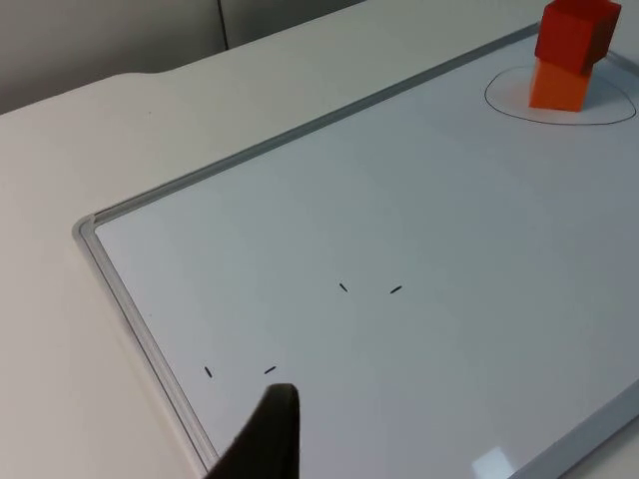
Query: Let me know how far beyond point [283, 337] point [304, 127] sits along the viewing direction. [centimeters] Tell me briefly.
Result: In this image, point [304, 127] is behind point [283, 337] by roughly 17.5 cm.
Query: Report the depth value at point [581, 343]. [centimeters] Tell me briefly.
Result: Point [581, 343] sits 44.6 cm from the camera.
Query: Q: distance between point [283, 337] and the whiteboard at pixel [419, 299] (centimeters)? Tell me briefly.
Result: The estimated distance from the whiteboard at pixel [419, 299] to point [283, 337] is 11.0 cm.
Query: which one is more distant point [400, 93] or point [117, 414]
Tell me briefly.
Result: As for point [400, 93] and point [117, 414], the farther away is point [400, 93].
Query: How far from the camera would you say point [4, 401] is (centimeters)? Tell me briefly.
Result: Measured from the camera, point [4, 401] is 44.1 cm away.
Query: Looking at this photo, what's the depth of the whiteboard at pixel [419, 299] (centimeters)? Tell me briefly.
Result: Seen from the camera, the whiteboard at pixel [419, 299] lies at a depth of 47.8 cm.
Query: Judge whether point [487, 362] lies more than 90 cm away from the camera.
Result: No
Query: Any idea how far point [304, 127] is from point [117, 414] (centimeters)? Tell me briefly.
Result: As the crow flies, point [304, 127] to point [117, 414] is 34.1 cm.
